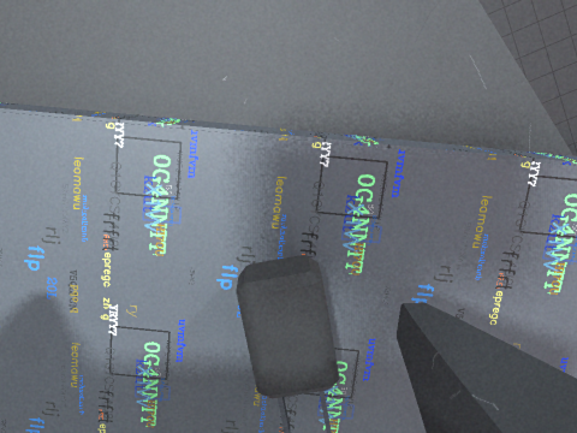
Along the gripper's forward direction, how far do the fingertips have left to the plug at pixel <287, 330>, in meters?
0.008 meters

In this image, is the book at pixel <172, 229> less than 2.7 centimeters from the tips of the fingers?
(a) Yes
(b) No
(b) No

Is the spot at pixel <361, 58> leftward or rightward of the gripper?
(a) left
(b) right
(b) right

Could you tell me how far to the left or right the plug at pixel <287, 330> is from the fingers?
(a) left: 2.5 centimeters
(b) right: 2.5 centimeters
(b) right: 2.5 centimeters

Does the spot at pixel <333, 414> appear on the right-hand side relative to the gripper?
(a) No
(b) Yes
(b) Yes

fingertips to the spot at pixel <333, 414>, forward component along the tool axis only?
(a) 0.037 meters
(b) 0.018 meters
(b) 0.018 meters

